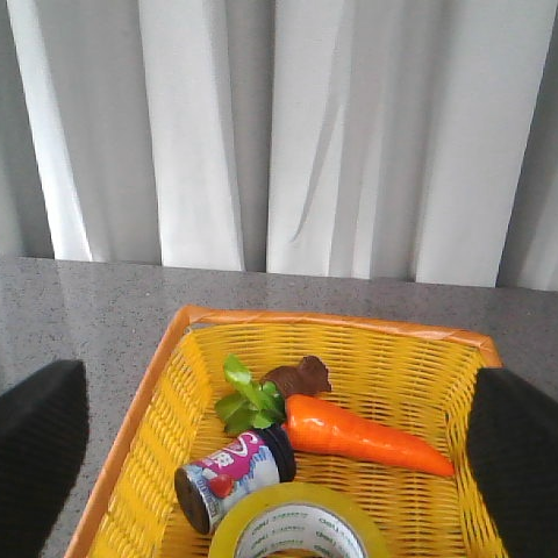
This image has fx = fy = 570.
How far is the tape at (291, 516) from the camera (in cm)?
36.6
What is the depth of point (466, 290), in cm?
68.6
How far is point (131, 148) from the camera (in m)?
0.659
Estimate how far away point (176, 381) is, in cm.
45.5
